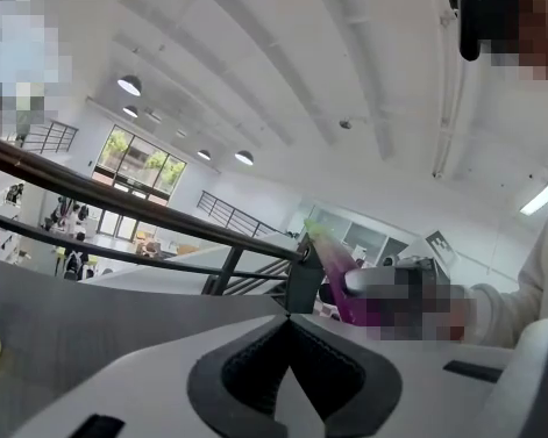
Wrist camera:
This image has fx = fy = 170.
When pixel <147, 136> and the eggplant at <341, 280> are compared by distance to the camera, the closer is the eggplant at <341, 280>.
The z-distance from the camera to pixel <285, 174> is 5.32 m.
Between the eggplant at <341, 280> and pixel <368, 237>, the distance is 5.48 m.
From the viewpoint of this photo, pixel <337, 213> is 5.48 m away.
